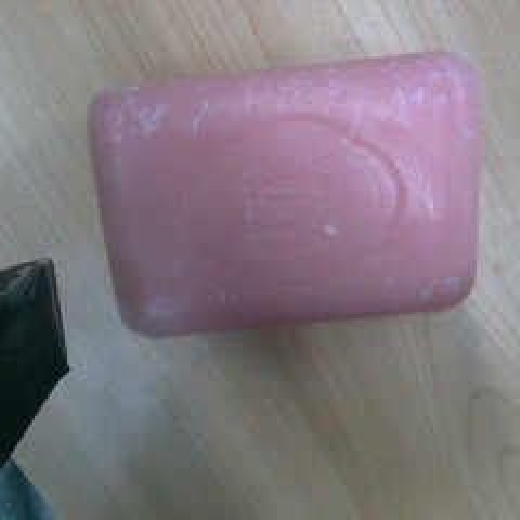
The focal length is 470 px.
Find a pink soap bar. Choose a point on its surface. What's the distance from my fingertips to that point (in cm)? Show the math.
Where the fingertips would meet: pixel (305, 287), depth ≈ 11.2 cm
Pink soap bar: pixel (289, 178), depth ≈ 9.1 cm
Forward = object depth − fingertip depth = 9.1 − 11.2 = -2.1 cm
Right of the fingertips ≈ -0.5 cm
Down from the fingertips ≈ -2.2 cm
Distance = √(forward² + right² + down²) = √((-2.1)² + (-0.5)² + (-2.2)²) = 3.1 cm
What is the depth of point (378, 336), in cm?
12.9
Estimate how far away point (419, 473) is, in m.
0.14
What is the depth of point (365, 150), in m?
0.09
